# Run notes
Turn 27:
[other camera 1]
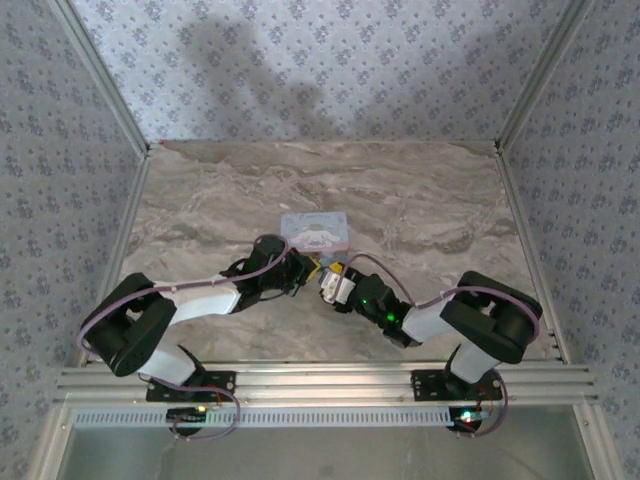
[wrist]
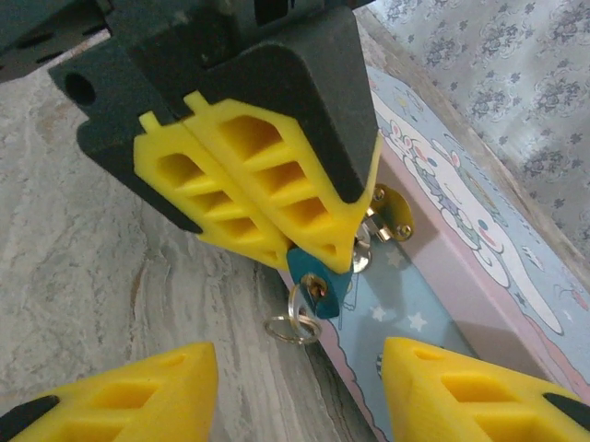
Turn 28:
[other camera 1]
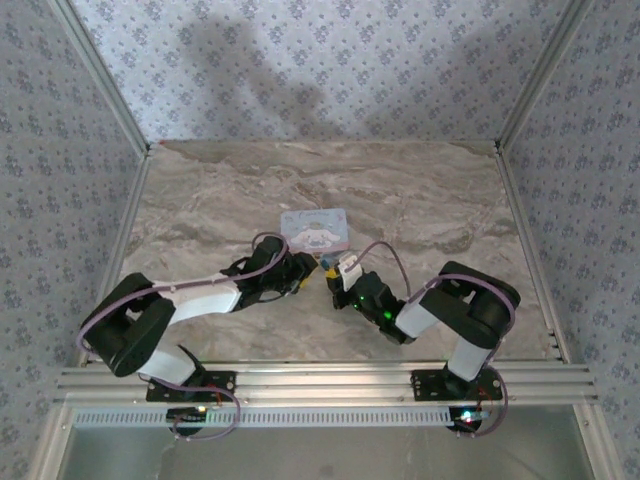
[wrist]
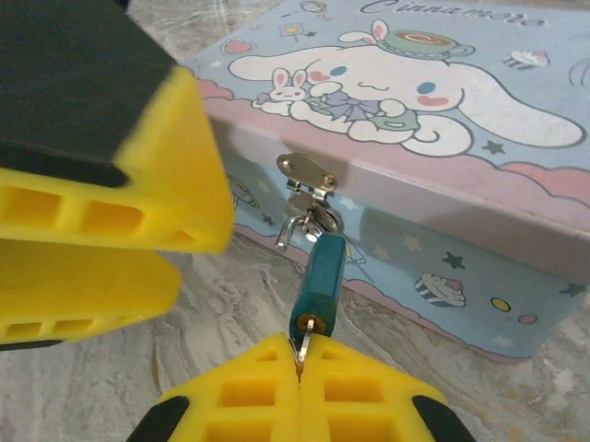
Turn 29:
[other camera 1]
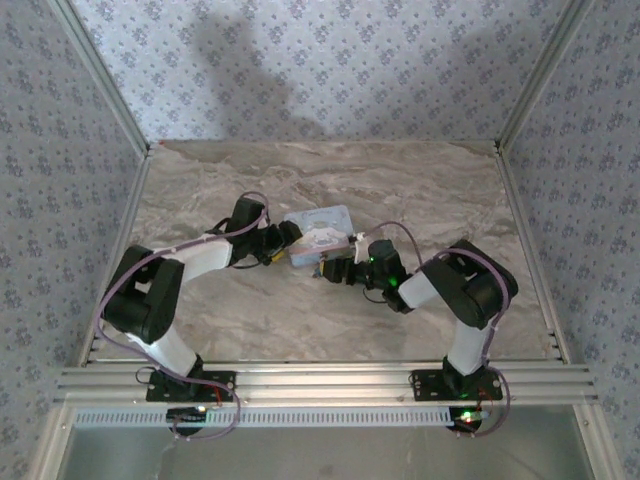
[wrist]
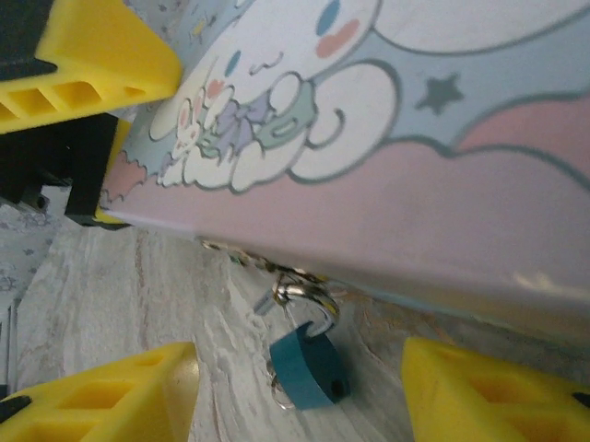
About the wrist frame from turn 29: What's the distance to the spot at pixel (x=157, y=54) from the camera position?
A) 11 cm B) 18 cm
A
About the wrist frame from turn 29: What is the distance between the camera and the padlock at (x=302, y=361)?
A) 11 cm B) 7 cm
A
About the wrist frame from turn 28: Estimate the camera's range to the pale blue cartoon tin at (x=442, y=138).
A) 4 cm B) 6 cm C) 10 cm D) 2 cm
C
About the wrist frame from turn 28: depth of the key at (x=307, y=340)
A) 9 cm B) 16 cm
A
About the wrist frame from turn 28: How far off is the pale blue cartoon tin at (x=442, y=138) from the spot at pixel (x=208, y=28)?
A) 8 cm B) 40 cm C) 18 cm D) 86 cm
B
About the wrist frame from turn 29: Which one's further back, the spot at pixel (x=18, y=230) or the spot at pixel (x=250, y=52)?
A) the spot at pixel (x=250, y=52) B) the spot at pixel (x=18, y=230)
B
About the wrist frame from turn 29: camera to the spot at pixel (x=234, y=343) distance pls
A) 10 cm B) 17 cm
B
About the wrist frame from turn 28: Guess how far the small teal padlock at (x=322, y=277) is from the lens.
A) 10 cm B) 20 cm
A
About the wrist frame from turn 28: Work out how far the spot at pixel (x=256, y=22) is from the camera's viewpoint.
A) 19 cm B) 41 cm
A
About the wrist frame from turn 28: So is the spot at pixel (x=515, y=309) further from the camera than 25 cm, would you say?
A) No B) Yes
A
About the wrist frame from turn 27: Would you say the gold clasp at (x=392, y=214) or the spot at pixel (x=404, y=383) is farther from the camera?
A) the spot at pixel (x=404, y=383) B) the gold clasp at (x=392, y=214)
B
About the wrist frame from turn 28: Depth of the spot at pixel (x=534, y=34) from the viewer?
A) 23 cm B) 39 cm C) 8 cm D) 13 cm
D
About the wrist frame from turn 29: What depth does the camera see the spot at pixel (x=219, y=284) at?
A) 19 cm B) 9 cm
A
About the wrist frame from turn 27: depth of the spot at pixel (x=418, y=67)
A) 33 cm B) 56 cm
B
